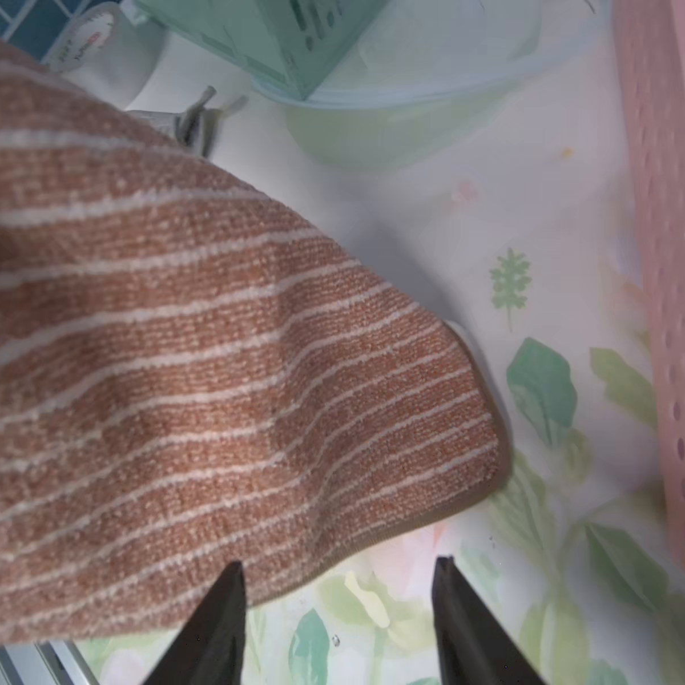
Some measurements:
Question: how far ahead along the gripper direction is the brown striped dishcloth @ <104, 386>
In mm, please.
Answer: 29 millimetres.

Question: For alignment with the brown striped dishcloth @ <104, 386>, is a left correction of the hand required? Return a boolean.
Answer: True

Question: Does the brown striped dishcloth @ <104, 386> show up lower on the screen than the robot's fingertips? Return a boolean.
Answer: False.

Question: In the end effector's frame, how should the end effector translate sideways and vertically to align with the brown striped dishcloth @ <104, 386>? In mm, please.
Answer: Left: 63 millimetres and up: 32 millimetres.

